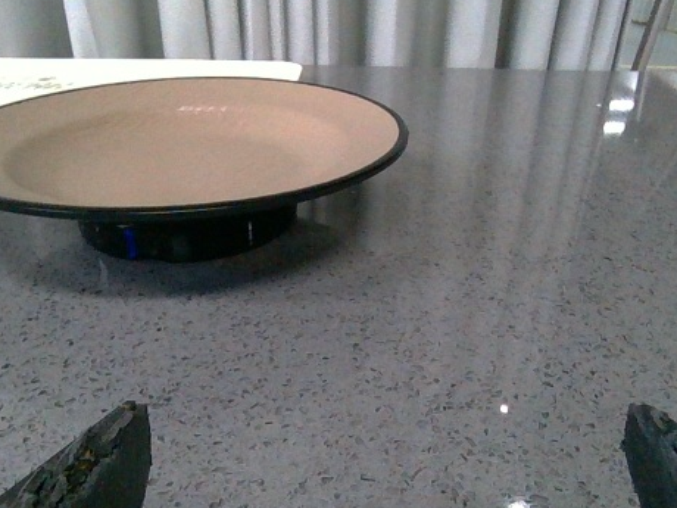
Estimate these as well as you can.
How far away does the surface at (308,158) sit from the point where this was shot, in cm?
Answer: The depth is 32.0 cm.
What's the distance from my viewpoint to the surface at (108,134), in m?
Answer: Maybe 0.337 m.
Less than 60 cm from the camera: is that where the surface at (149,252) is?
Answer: yep
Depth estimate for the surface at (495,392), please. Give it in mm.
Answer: I'd say 190 mm.
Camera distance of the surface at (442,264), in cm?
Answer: 27.0 cm.
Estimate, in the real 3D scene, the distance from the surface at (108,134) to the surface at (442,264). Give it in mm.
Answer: approx 205 mm
